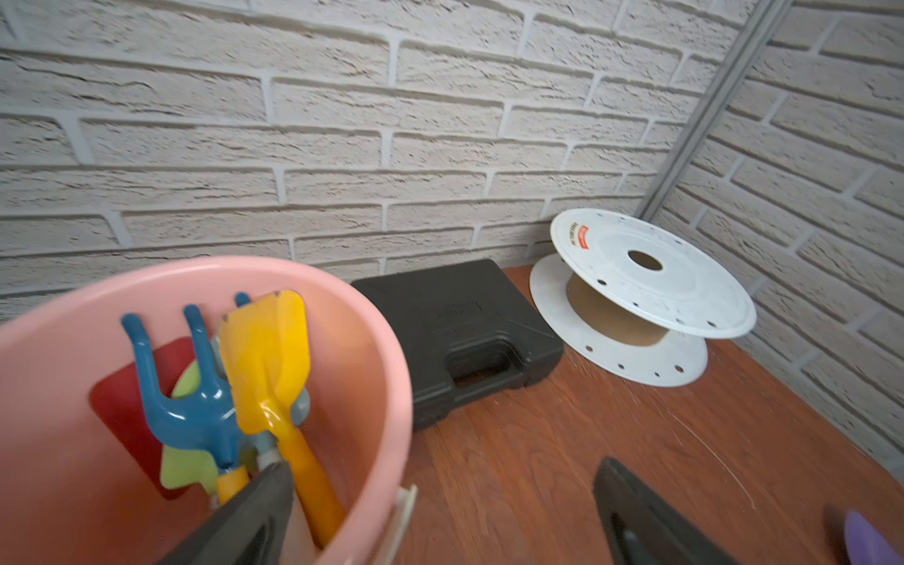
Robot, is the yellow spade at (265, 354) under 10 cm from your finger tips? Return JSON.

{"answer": false}

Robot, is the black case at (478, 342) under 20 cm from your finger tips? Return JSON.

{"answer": false}

